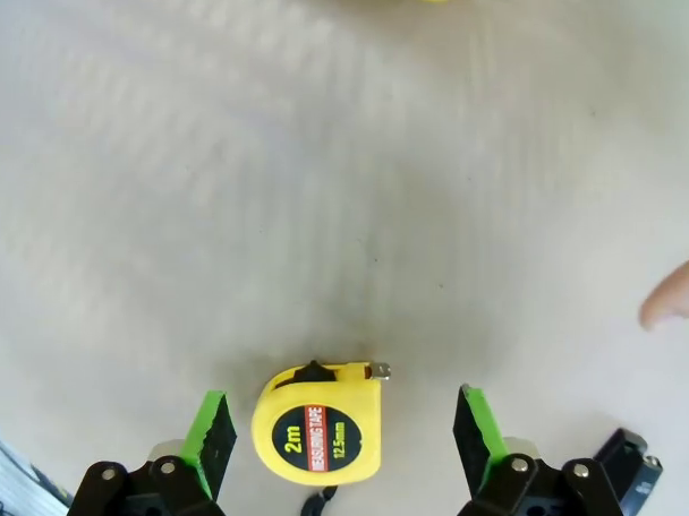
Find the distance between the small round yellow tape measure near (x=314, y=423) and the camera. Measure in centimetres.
16.3 centimetres
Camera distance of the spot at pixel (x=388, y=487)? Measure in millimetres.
199 millimetres
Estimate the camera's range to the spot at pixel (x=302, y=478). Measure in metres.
0.172 metres
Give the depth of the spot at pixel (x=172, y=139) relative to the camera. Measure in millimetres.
154 millimetres
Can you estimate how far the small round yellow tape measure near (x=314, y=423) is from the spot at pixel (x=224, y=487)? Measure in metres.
0.091 metres
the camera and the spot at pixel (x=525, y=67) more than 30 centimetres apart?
no
